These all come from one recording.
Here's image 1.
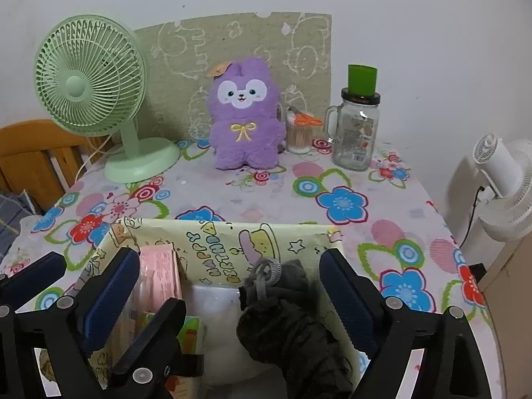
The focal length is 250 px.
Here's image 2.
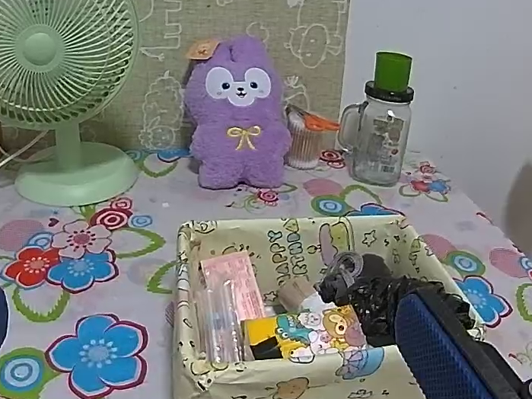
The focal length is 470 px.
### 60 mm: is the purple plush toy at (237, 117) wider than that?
yep

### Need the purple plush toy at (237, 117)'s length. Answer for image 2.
It measures roughly 218 mm.

